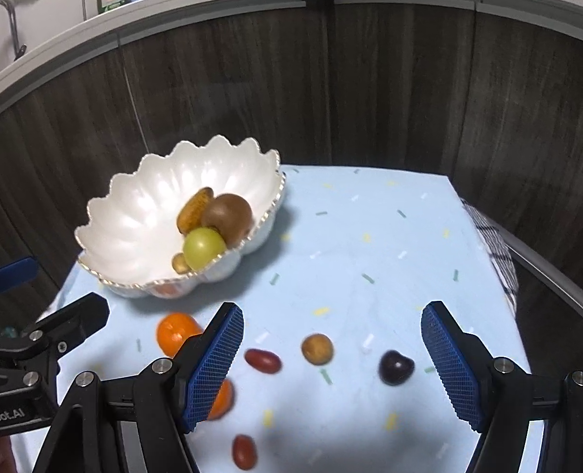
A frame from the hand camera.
Estimate the distance from the camera to the dark plum at 396,367. In millimetres, please. Tell me briefly. -> Depth: 201 millimeters.
For this image, determine the depth of the small brown fruit at 317,348. In millimetres, please. Tell me briefly. -> Around 225 millimeters.
Is the white scalloped bowl at 136,208 more in the foreground than the checked cloth at 495,251? Return a boolean. -> false
Find which of pixel 298,11 and pixel 255,175 lies farther from the camera. Tell me briefly. -> Pixel 298,11, I'd say.
